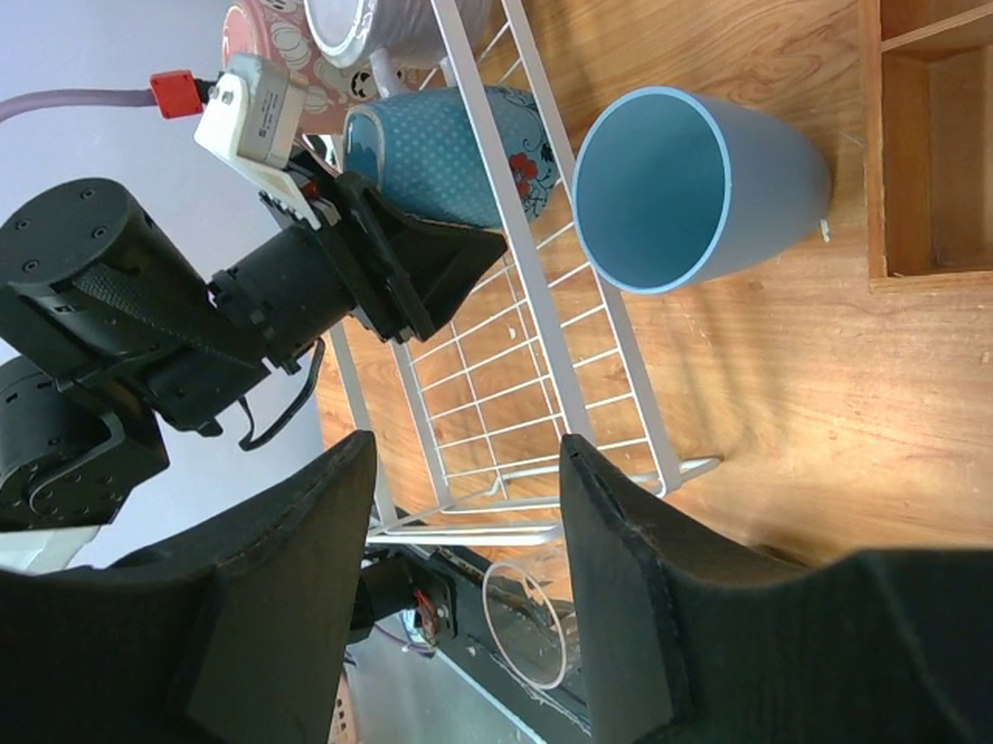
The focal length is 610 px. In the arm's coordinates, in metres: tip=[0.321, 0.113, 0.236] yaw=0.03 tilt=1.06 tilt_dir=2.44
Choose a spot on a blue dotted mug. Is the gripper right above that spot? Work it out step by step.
Blue dotted mug: at (408, 140)
Where the gripper would land: (860, 340)
Offset right in the image ≈ -0.177 m
Offset up in the image ≈ 0.094 m
Image right, in the arm's axes = (cos(yaw), sin(yaw)) = (cos(0.03), sin(0.03)) = (1.000, 0.030)
Image up, in the arm's axes = (-sin(yaw), cos(yaw)) = (-0.030, 1.000)
Move = offset right * image right + offset up * image up = -0.177 * (1.000, 0.030) + 0.094 * (-0.030, 1.000) = (-0.180, 0.089) m
Goal = tip + move = (0.321, 0.113) + (-0.180, 0.089) = (0.141, 0.202) m
Length of the move = sqrt((-0.180)^2 + 0.089^2) = 0.201 m
Lined up (within 0.02 m)? 0.201 >= 0.02, so no
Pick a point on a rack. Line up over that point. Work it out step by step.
Rack: at (470, 363)
Where the gripper would land: (860, 340)
Offset right in the image ≈ -0.320 m
Offset up in the image ≈ -0.072 m
Image right, in the arm's axes = (cos(yaw), sin(yaw)) = (cos(0.03), sin(0.03)) = (1.000, 0.030)
Image up, in the arm's axes = (-sin(yaw), cos(yaw)) = (-0.030, 1.000)
Move = offset right * image right + offset up * image up = -0.320 * (1.000, 0.030) + (-0.072) * (-0.030, 1.000) = (-0.318, -0.082) m
Goal = tip + move = (0.321, 0.113) + (-0.318, -0.082) = (0.003, 0.031) m
Length of the move = sqrt((-0.318)^2 + (-0.082)^2) = 0.328 m
Lined up to begin with (within 0.02 m)? 0.328 >= 0.02, so no
